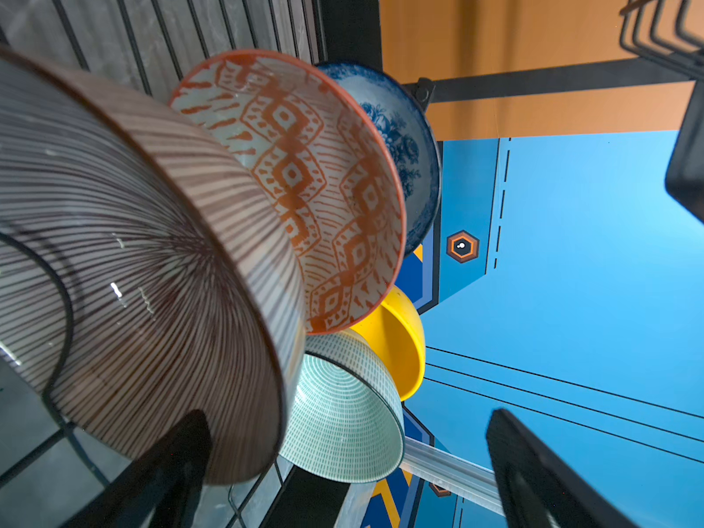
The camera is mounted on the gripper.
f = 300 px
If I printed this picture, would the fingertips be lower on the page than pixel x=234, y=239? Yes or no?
Yes
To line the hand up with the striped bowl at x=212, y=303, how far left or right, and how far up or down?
57 mm to the left, 16 mm up
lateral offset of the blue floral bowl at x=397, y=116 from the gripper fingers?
30 mm to the right
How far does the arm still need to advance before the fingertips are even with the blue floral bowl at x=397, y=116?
142 mm
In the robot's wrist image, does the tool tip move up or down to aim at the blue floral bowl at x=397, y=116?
Up
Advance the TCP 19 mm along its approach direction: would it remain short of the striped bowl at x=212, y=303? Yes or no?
Yes
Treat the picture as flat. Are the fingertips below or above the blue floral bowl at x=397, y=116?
Below
